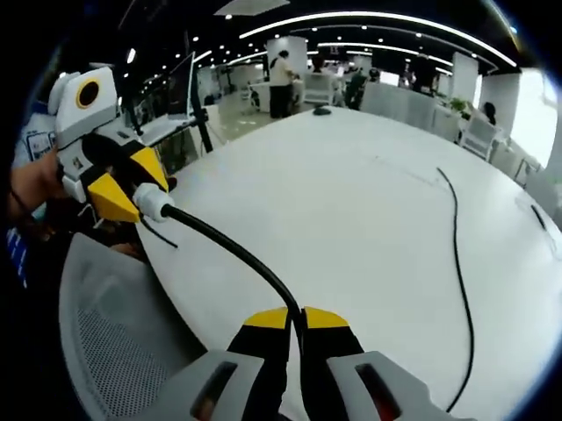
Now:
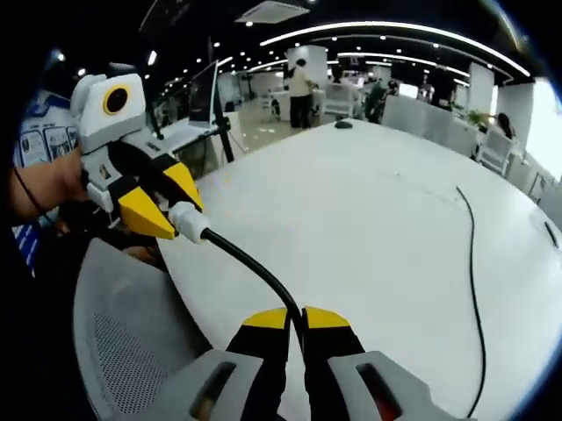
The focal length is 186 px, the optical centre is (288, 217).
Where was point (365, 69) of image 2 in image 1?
[346, 59]
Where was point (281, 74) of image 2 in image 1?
[261, 66]
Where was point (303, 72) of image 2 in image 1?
[284, 63]
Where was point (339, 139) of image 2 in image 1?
[318, 126]
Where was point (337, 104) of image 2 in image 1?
[317, 94]
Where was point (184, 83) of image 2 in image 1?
[163, 80]
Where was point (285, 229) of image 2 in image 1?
[265, 213]
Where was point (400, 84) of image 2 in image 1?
[381, 72]
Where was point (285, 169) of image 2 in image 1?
[264, 156]
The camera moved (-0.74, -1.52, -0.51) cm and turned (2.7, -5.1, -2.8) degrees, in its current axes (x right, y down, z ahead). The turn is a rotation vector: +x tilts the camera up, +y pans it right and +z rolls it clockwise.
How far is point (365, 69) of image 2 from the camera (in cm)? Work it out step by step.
Same point in image 1: (346, 59)
Lens distortion: too large to triangulate
Estimated depth ≈ 255.3 cm
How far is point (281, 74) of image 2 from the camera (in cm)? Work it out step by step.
Same point in image 1: (261, 66)
Lens distortion: too large to triangulate
Estimated depth ≈ 448.9 cm
